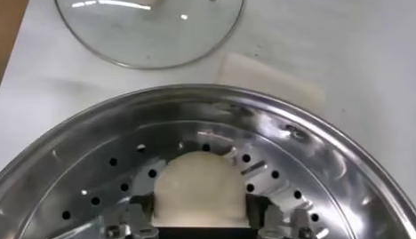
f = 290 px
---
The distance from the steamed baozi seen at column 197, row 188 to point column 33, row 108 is 11 in.
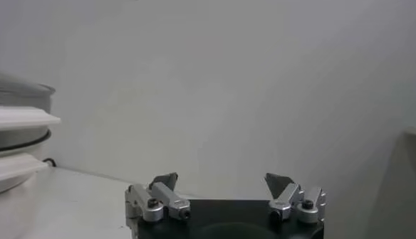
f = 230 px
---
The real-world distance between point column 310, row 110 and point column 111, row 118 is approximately 19 in.
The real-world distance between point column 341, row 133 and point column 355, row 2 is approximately 12 in.
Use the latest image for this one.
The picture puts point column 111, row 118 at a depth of 24 in.
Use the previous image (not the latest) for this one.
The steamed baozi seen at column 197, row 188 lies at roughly 9 in from the camera.
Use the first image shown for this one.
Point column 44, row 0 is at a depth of 16 in.
